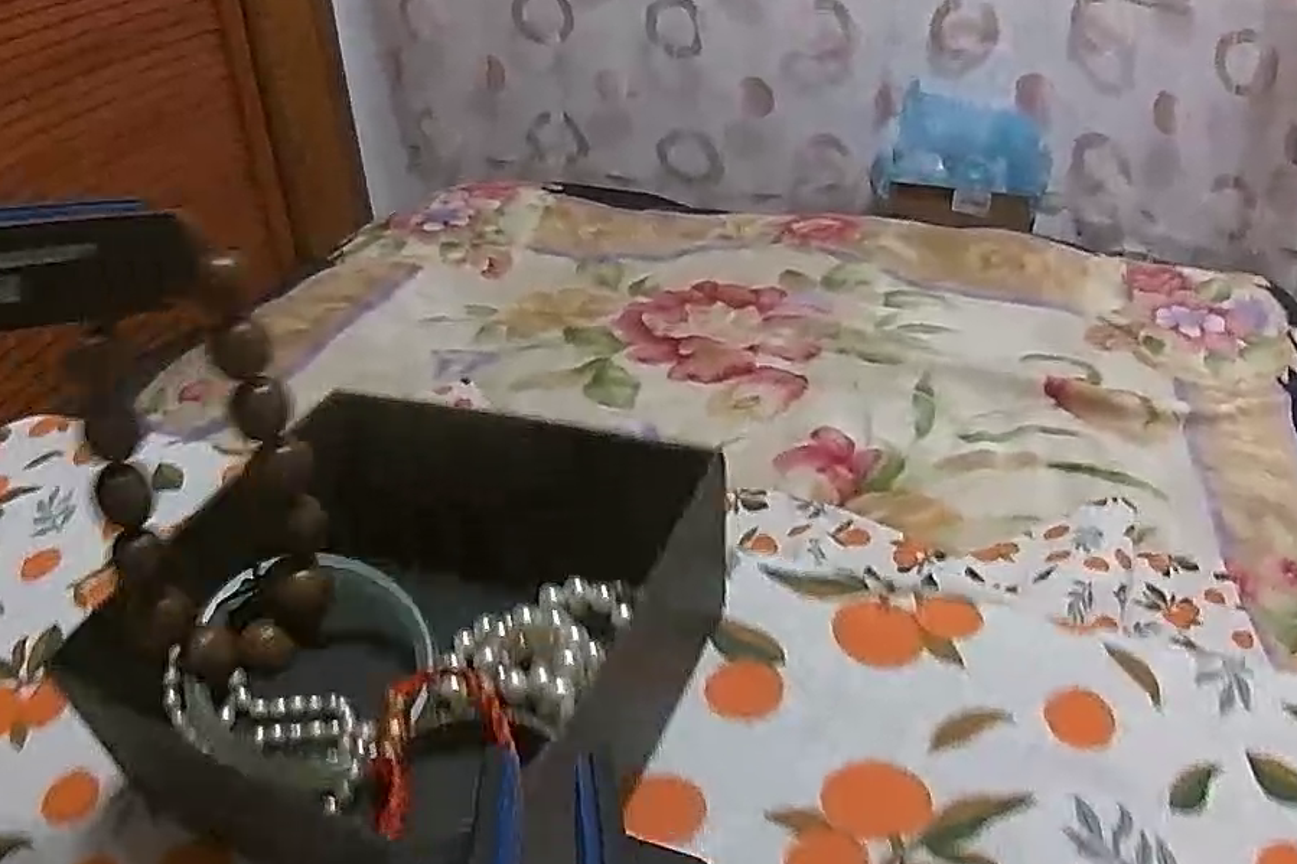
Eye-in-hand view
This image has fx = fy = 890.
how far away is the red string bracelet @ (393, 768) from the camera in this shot around 220mm
